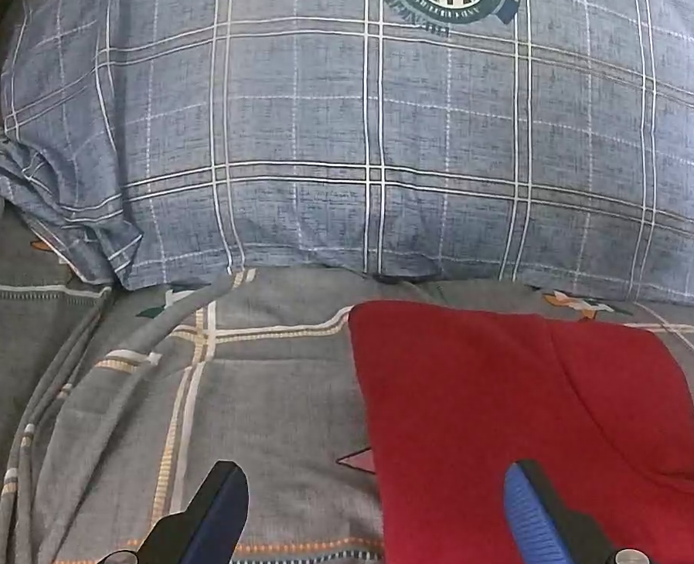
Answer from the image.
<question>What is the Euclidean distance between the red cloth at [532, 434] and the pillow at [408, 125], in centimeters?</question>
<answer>32.9</answer>
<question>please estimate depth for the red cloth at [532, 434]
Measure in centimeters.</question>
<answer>21.5</answer>
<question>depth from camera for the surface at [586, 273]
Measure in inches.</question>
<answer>18.9</answer>
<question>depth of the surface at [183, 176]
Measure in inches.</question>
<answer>18.1</answer>
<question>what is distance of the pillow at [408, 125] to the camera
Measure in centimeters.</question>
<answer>45.0</answer>
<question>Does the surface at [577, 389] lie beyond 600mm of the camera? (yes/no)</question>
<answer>No.</answer>
